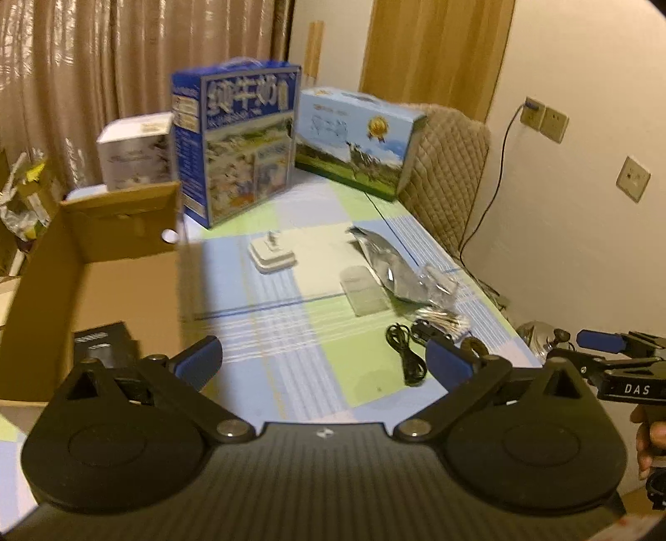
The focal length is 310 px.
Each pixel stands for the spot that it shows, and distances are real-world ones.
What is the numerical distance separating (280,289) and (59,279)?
1.140ft

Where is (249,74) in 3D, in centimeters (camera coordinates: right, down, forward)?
(-12.3, -30.7, 42.5)

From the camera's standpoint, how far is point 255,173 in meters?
0.569

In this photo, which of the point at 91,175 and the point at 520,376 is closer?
the point at 520,376

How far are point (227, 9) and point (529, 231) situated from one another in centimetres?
152.6

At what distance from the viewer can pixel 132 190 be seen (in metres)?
0.385

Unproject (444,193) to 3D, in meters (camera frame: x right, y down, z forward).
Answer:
(0.398, -0.232, 0.961)

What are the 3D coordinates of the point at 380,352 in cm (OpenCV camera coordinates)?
(7.4, 11.8, 39.8)

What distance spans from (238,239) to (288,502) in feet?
1.712

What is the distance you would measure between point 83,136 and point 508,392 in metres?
1.807

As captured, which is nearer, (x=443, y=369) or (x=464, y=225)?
(x=443, y=369)

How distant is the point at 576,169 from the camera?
24.97 inches

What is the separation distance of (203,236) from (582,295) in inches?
39.45

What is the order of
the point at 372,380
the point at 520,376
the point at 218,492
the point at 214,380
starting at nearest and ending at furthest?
the point at 218,492 → the point at 520,376 → the point at 214,380 → the point at 372,380

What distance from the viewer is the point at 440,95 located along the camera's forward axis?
2.592 feet

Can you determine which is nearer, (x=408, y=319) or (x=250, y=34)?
(x=408, y=319)

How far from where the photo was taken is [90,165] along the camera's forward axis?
1.246 m

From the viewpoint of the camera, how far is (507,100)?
2.601 ft

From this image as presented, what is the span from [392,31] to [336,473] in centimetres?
87.2

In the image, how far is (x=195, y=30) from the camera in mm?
1049

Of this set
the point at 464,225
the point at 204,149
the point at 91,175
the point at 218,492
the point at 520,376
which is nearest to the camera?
the point at 218,492

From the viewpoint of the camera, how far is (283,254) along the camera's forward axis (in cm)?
48.1

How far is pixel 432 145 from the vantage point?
834 millimetres
